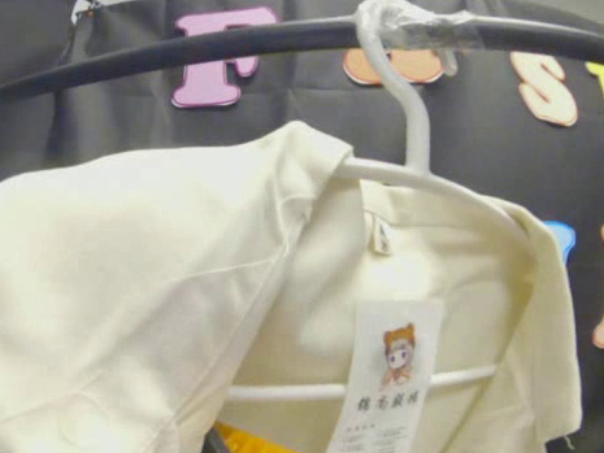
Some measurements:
> If I'm looking through this camera, how far away is the paper tag at (x=385, y=383)? Reply in plain English.
Roughly 181mm.
> How far does the surface at (x=430, y=113) lie from the point of view of this shot? Reply in plain English.
The surface at (x=430, y=113) sits about 964mm away.
> nearer the camera? the cream shirt at (x=99, y=312) or the black rail at (x=178, y=46)
Reply in plain English.
The closer one is the cream shirt.
